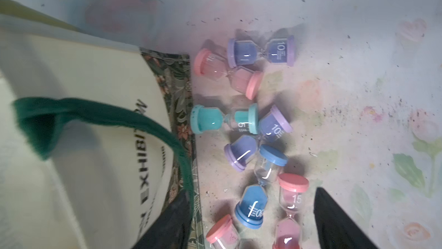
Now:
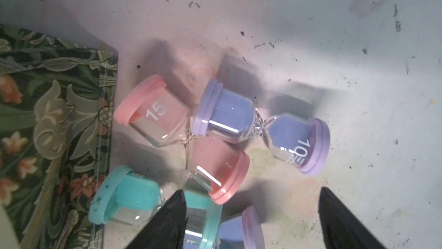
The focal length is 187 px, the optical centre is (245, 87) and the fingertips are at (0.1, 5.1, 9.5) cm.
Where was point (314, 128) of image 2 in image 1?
[287, 38]
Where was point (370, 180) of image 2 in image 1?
[346, 67]
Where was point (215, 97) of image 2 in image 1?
[234, 45]
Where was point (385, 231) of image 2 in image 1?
[378, 99]
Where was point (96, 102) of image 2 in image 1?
[182, 80]
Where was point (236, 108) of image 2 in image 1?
[245, 46]
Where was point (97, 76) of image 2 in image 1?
[181, 66]
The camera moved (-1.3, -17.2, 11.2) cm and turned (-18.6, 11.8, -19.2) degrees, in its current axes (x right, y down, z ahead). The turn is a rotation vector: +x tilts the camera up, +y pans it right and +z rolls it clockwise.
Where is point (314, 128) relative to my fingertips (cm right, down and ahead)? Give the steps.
Match in image 1: (287, 38)
Lens distortion: small
Corrected for the turn = (287, 38) rotated by (18.6, -11.8, 19.2) degrees = (277, -18)
Disparity in y = -18 - 128 = -146 px
Pixels from centre = -18 - 87 = -105 px
Depth = (focal length × move down - pixels from centre × move ahead) / disparity = (187 × (-17.2) - (-105) × 11.2) / (-146) = (-3216.4 - (-1176)) / (-146) = -2040.4 / (-146) = 14.0 cm
Right of the camera ≈ 5.2 cm
Down from the camera ≈ 2.8 cm
From the fingertips = (right, down, depth) - fingertips = (5.2, 2.8, 14.0) - (0.1, 5.1, 9.5) = (5.1, -2.3, 4.5) cm
Between the fingers? no
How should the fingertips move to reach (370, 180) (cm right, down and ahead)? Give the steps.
Match in image 1: (346, 67)
Lens distortion: small
Corrected for the turn = (346, 67) rotated by (18.6, -11.8, 19.2) degrees = (316, 36)
Disparity in y = 36 - 180 = -144 px
Pixels from centre = 36 - 87 = -51 px
Depth = (focal length × move down - pixels from centre × move ahead) / disparity = (187 × (-17.2) - (-51) × 11.2) / (-144) = (-3216.4 - (-571.2)) / (-144) = -2645.2 / (-144) = 18.4 cm
Right of the camera ≈ 12.3 cm
Down from the camera ≈ 8.5 cm
From the fingertips = (right, down, depth) - fingertips = (12.3, 8.5, 18.4) - (0.1, 5.1, 9.5) = (12.2, 3.4, 8.9) cm
Between the fingers? no
